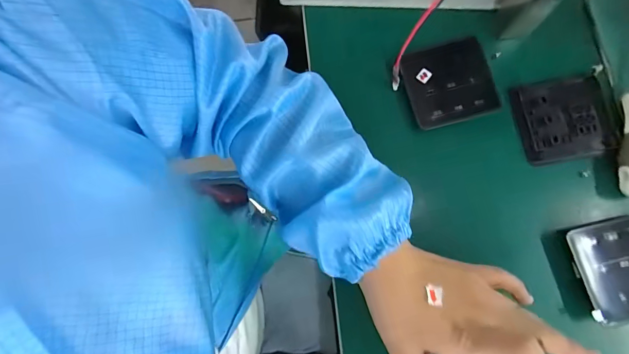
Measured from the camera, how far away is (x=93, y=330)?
0.632 feet

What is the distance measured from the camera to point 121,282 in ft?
0.677

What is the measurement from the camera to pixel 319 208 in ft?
0.806

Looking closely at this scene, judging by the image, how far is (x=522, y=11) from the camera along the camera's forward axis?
33.5 centimetres

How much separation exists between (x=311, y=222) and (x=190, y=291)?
94 millimetres

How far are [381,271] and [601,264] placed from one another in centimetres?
20.1

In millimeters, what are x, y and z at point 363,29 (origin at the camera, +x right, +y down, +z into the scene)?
(56, -171, 409)

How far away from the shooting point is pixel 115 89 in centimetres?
20.2

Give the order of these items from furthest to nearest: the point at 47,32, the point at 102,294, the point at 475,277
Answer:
the point at 475,277
the point at 102,294
the point at 47,32

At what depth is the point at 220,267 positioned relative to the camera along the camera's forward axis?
37.8 cm

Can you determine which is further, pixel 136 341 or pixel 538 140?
pixel 538 140

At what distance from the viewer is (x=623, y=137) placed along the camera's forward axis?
33.0cm

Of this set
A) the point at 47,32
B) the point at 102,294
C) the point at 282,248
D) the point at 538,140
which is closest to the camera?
the point at 47,32

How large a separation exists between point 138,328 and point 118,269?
0.127ft

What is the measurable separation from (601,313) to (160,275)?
0.348 m

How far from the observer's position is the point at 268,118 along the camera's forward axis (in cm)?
27.0

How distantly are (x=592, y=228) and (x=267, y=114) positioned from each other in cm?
30.5

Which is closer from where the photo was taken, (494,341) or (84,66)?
(84,66)

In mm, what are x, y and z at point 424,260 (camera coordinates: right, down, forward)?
(86, 65, 275)

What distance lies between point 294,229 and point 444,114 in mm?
183

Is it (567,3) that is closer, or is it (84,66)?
(84,66)

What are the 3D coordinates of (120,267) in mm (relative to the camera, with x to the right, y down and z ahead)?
(-113, 53, 206)

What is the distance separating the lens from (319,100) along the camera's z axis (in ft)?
0.930
